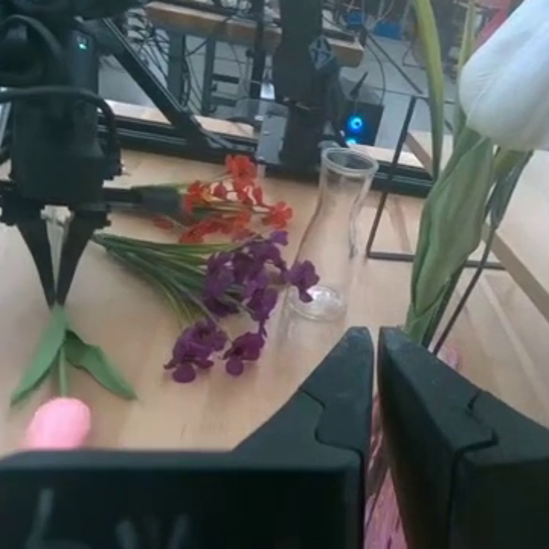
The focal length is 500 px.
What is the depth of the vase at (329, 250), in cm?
43.9
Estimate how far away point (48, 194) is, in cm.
33.5
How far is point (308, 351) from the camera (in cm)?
40.8
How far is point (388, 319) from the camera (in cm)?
46.7
